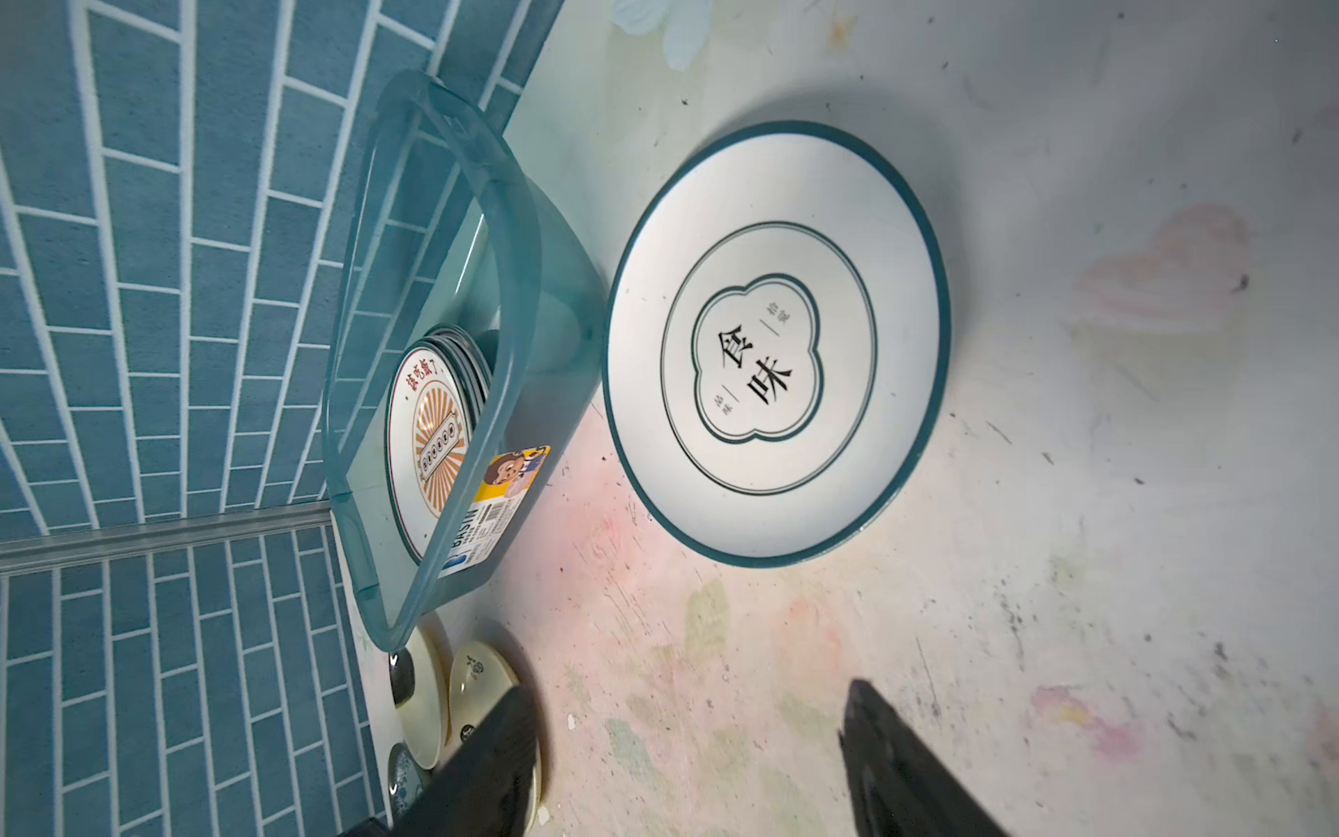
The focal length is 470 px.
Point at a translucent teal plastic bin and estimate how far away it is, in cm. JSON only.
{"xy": [481, 280], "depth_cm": 42.0}
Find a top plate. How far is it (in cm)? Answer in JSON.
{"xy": [778, 356], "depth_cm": 22.4}
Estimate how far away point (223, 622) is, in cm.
71.0
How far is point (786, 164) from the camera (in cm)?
21.1
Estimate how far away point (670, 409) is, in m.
0.271
